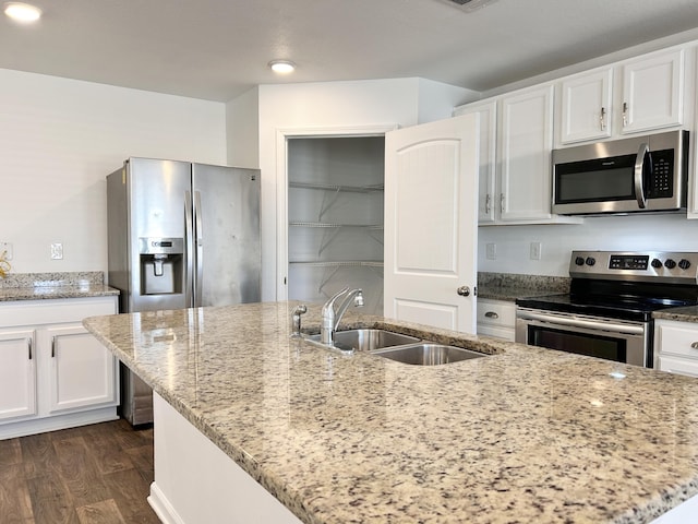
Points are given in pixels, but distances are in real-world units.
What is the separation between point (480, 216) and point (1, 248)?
129 inches

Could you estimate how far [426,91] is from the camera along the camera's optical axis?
11.8 feet

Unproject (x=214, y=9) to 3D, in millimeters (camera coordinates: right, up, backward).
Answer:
(-663, 1243, -2512)

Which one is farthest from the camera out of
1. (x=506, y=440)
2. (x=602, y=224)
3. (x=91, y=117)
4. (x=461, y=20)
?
(x=91, y=117)

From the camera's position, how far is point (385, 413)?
3.04 ft

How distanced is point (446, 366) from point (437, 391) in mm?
229

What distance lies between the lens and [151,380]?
118 cm

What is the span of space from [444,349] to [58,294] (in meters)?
2.60

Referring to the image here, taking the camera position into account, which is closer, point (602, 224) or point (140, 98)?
point (602, 224)

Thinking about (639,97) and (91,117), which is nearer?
(639,97)

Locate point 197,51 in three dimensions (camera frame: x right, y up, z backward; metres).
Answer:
(-0.91, 1.27, -3.09)

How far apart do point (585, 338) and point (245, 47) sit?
8.14 ft

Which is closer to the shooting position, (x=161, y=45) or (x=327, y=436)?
(x=327, y=436)

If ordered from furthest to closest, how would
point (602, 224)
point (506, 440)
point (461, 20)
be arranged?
point (602, 224) → point (461, 20) → point (506, 440)

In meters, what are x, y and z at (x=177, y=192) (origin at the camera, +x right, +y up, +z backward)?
(-1.12, 0.45, -3.32)

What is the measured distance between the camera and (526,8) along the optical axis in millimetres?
2496

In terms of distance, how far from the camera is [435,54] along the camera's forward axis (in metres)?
3.12

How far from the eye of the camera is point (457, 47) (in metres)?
3.01

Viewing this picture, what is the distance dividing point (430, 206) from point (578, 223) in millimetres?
918

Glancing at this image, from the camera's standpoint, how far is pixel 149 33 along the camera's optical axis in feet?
9.22

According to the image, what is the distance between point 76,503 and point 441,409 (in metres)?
2.20

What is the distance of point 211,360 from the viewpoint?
134 centimetres

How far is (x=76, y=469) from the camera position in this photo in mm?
2711
